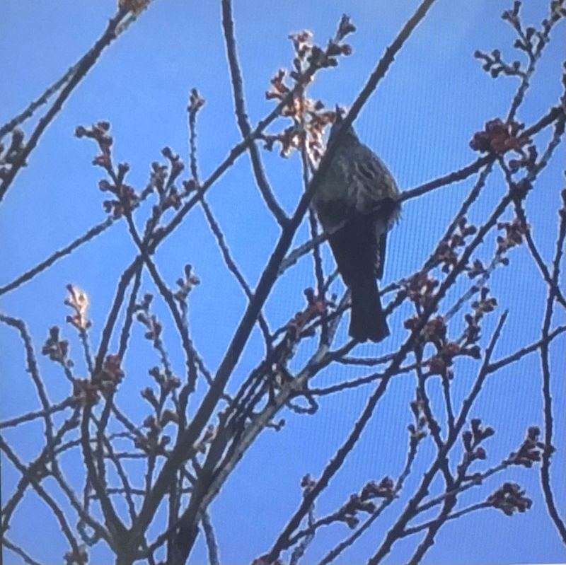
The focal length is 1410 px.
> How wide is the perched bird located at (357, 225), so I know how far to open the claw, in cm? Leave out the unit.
7.6
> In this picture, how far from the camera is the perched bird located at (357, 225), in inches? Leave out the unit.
61.1
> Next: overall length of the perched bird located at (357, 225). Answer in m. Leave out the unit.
0.250
